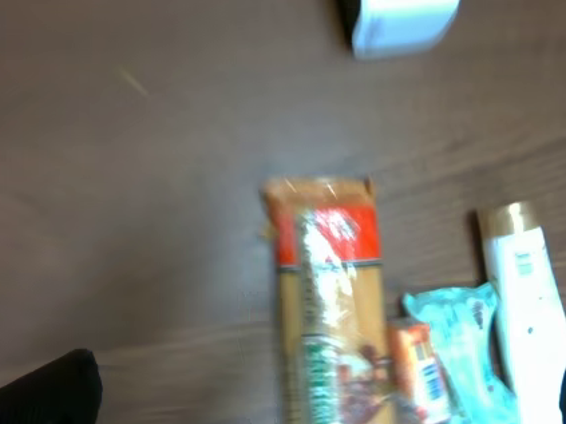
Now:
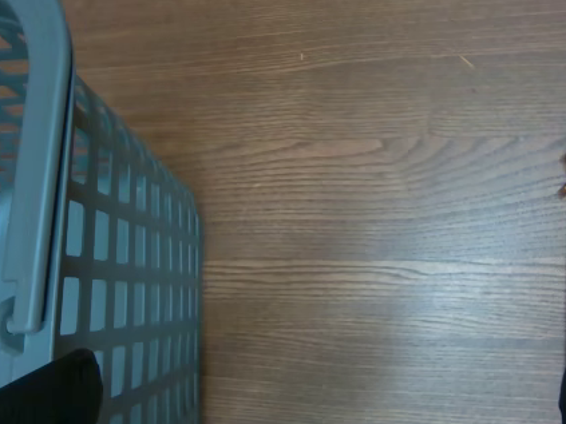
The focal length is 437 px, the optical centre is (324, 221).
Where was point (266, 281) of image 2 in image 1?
out of view
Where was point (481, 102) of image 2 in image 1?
[154, 132]
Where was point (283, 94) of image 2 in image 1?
out of view
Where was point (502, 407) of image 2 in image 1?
out of view
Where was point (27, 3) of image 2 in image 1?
out of view
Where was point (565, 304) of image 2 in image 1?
[273, 366]
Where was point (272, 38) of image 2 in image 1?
out of view
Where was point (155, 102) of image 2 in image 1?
out of view
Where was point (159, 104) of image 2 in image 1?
out of view
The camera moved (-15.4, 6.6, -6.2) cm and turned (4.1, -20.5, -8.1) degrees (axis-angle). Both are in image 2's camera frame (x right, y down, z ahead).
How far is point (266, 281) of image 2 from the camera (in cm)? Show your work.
Same point in image 1: out of view, so can't triangulate
Depth by eye ≈ 43.3 cm
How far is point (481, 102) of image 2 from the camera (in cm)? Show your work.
Same point in image 1: (154, 132)
Lens distortion: small
Corrected for the turn = (154, 132) rotated by (-4.1, 20.5, 8.1) degrees = (330, 158)
Shift in x = 330 - 481 = -151 px
Pixels from centre = 330 - 324 = 6 px
Depth = (focal length * move right - pixels from centre * move ahead) / shift = (437 * (-15.4) - 6 * (-6.2)) / (-151) = (-6729.8 - (-37.2)) / (-151) = -6692.6 / (-151) = 44.3 cm
